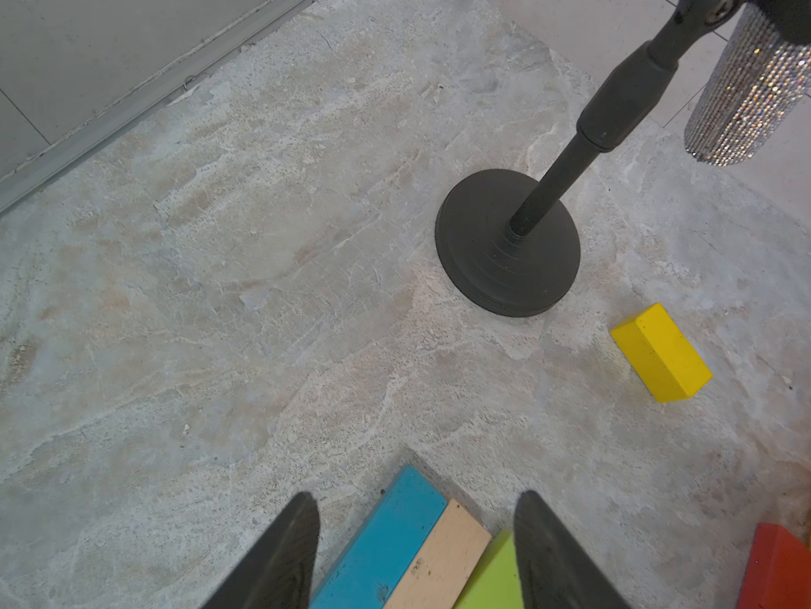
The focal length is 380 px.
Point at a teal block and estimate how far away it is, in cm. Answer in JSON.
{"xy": [367, 572], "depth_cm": 18.5}
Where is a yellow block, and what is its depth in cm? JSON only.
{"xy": [670, 368], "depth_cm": 24.6}
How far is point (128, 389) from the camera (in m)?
0.20
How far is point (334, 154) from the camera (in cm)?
28.1
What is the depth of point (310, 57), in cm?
30.9
